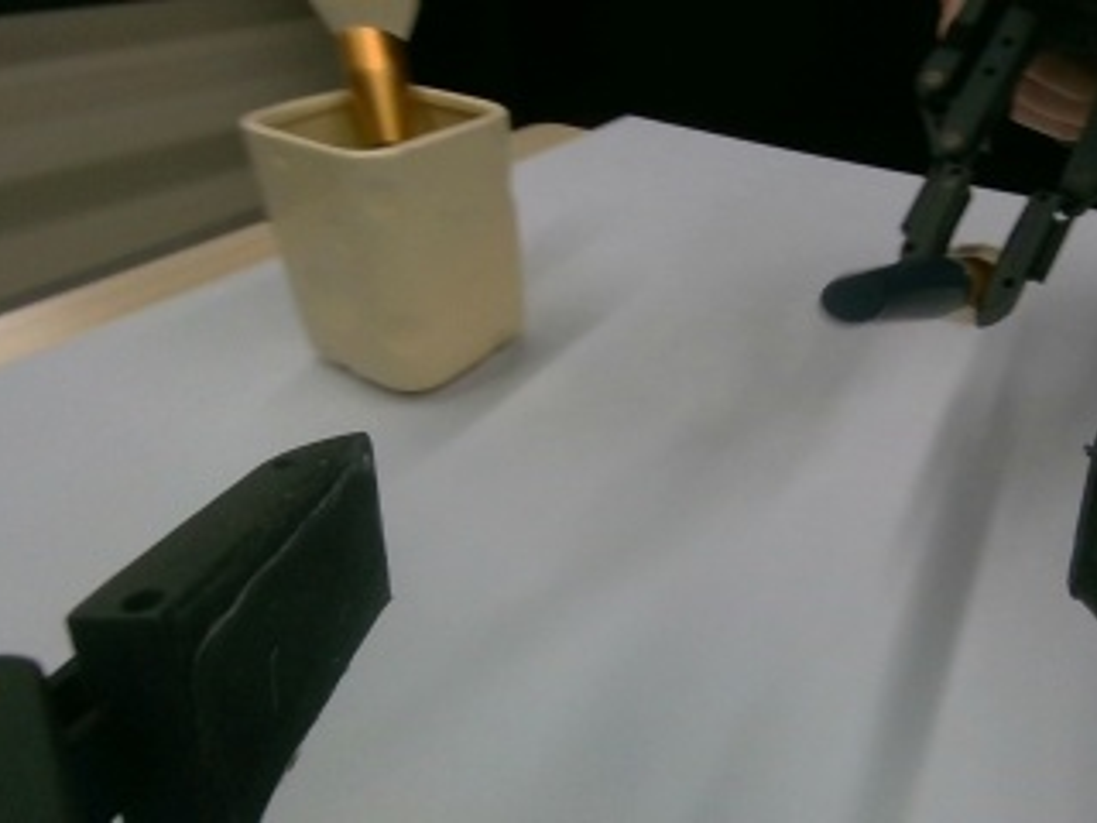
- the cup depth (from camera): 27.3 cm.
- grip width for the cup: 9.4 cm.
